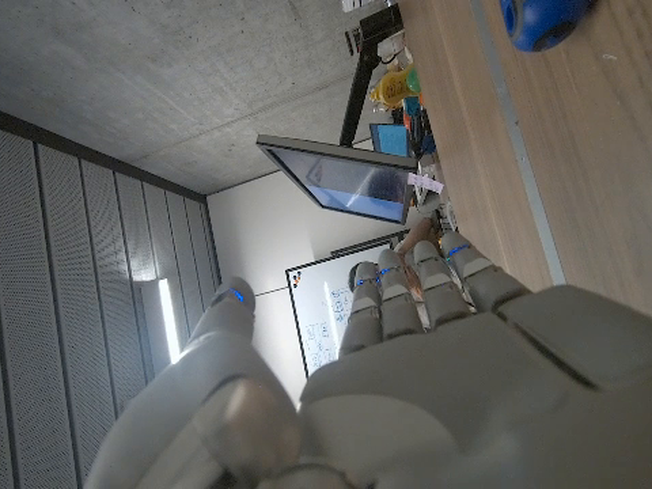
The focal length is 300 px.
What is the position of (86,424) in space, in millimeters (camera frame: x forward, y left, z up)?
(1269, 1028, -712)

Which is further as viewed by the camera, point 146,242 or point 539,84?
point 146,242

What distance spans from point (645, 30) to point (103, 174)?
6.876ft

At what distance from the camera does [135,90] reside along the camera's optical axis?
4.431 ft

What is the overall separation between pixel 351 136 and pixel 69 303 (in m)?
1.396

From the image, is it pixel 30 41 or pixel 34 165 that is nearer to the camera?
pixel 30 41

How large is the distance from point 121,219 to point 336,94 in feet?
4.498

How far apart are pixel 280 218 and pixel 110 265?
114.4 centimetres

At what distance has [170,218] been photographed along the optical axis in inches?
82.99

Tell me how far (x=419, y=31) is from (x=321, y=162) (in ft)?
1.049

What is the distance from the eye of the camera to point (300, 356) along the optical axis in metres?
2.246

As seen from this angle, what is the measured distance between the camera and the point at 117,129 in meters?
1.561

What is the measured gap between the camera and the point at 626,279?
16.0 cm

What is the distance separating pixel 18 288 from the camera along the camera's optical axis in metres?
1.183

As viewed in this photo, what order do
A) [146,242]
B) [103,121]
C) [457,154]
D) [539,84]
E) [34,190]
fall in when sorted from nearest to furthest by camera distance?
[539,84], [457,154], [34,190], [103,121], [146,242]

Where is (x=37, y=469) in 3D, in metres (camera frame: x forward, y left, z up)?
(1.078, 1.056, -0.758)

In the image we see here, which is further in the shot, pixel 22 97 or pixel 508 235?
pixel 22 97

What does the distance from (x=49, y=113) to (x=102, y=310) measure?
2.773 feet

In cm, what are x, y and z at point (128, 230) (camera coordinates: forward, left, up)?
(175.0, 113.7, 7.2)

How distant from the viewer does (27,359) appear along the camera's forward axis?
114.9cm

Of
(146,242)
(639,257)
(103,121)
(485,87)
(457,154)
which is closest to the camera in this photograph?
(639,257)

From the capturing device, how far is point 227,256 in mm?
2442

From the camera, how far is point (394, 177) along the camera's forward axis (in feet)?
2.231
